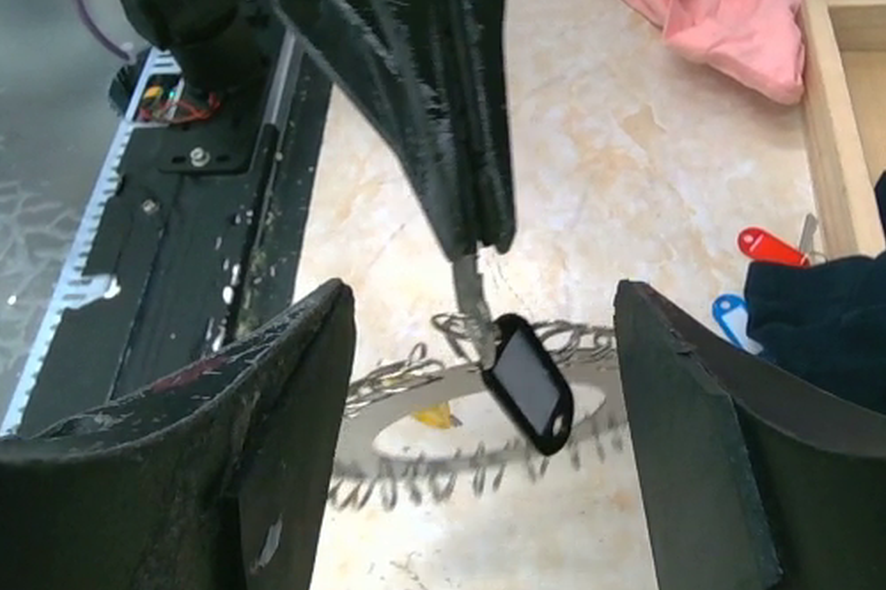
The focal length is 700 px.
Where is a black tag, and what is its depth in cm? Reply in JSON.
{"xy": [528, 385], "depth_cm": 16.6}
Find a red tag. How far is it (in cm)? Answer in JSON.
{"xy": [761, 247], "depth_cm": 45.3}
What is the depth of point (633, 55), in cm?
55.4
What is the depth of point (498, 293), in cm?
45.3
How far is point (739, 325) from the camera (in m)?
0.426
